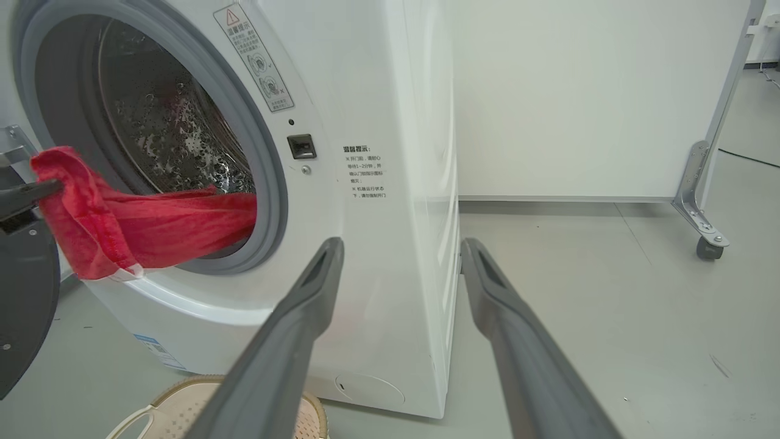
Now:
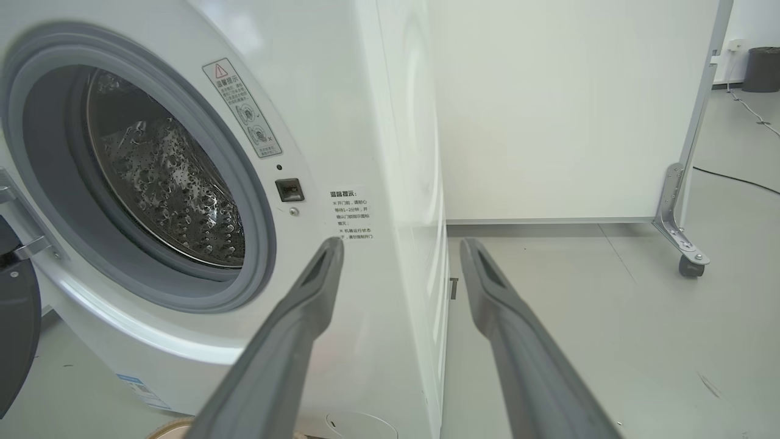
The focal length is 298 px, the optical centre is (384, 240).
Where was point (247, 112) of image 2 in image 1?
[259, 62]
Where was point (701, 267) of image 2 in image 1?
[719, 249]
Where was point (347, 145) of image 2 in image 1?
[362, 96]
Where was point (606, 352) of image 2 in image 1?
[616, 330]
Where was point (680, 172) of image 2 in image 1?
[705, 151]
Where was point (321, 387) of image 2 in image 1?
[331, 350]
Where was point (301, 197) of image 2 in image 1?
[313, 155]
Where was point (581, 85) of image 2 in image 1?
[607, 54]
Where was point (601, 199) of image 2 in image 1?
[621, 177]
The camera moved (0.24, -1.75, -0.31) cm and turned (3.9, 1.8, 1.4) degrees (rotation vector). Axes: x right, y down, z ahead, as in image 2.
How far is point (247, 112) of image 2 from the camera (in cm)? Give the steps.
Same point in image 1: (259, 62)
Lens distortion: small
With the camera's turn undone = (259, 62) rotated by (-3.9, -1.8, -1.4) degrees = (249, 89)
Parallax in y = 89 - 112 = -23 px
Pixels from centre = 89 - 240 = -151 px
Depth = (focal length * move down - pixels from centre * move ahead) / parallax = (298 * (-1.75) - (-151) * (-0.31)) / (-23) = (-521.5 - 46.81) / (-23) = -568.31 / (-23) = 24.7 cm
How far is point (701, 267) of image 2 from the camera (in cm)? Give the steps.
Same point in image 1: (719, 249)
Lens distortion: too large to triangulate
Estimated depth ≈ 68.1 cm
